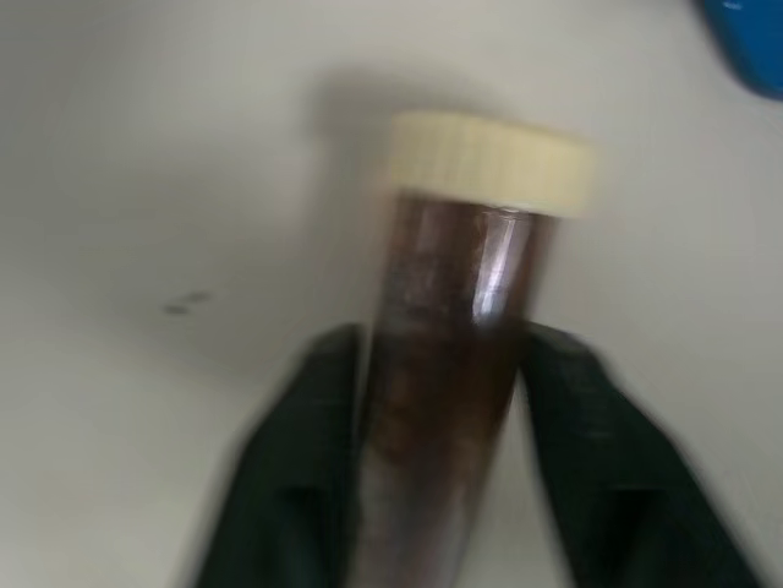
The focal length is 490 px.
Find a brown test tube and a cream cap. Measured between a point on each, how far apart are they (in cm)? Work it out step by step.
Brown test tube: at (482, 186), depth: about 7.6 cm
Cream cap: at (453, 156), depth: about 7.7 cm
Gap across the image: about 0.7 cm
Depth gap = 7.7 - 7.6 = 0.1 cm
Straight-line distance = sqrt(gap across the image^2 + depth gap^2) = sqrt(0.7^2 + 0.1^2) = 0.7 cm
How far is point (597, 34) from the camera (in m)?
0.09
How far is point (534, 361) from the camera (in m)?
0.09
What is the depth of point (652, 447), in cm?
6.8
